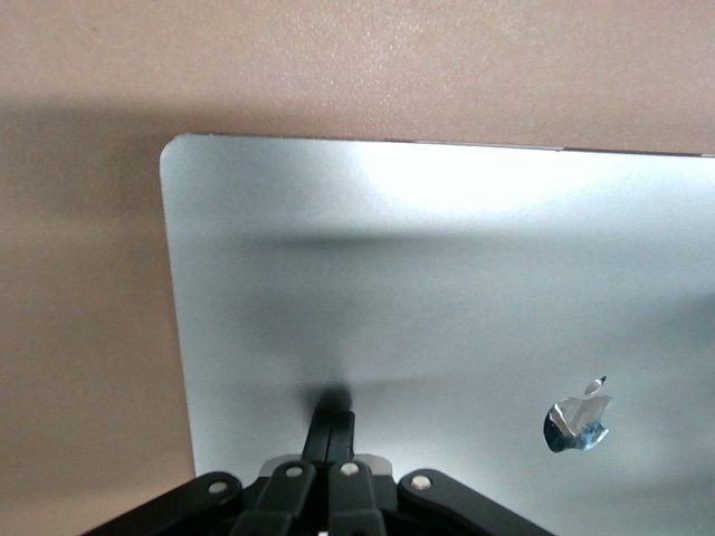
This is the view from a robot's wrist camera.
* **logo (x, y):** column 579, row 417
